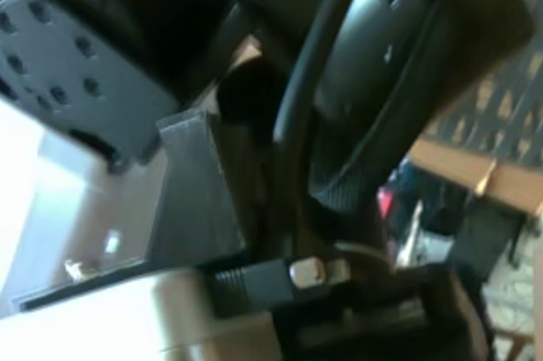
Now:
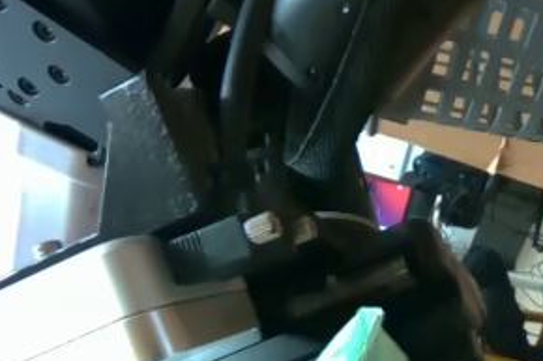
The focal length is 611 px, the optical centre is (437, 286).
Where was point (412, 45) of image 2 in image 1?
[449, 93]
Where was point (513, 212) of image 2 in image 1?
[491, 227]
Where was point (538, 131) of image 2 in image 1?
[535, 162]
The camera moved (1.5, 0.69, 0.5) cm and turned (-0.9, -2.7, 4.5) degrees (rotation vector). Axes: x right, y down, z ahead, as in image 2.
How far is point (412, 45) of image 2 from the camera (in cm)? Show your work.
Match in image 1: (449, 93)
Lens distortion: small
With the camera's turn undone = (449, 93) rotated by (0.9, 2.7, -4.5) degrees = (462, 81)
Disparity in x = 462 - 412 = 50 px
Pixels from centre = 462 - 437 = 25 px
Depth = (focal length * move right - pixels from centre * move ahead) / disparity = (611 * 1.5 - 25 * 0.5) / 50 = (916.5 - 12.5) / 50 = 904 / 50 = 18.1 cm
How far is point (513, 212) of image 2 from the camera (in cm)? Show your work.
Match in image 1: (491, 227)
Lens distortion: small
With the camera's turn undone = (491, 227) rotated by (0.9, 2.7, -4.5) degrees = (515, 212)
Disparity in x = 515 - 513 = 2 px, too small to triangulate
Depth ~ 339.9 cm
